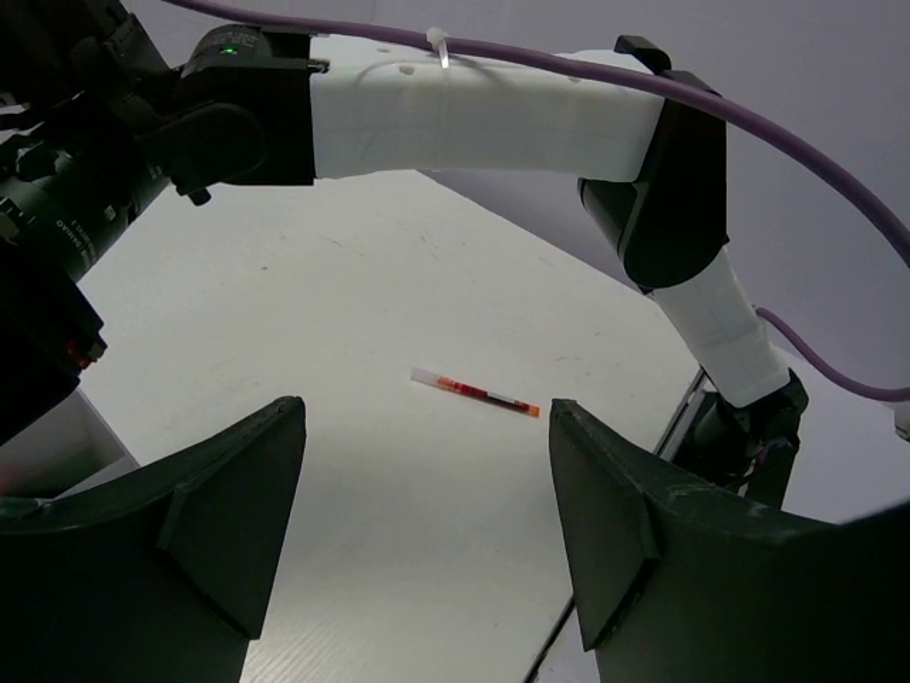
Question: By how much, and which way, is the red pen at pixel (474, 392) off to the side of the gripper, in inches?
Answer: right by 1.4 in

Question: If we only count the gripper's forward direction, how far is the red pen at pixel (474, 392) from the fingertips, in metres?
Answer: approximately 0.259 m

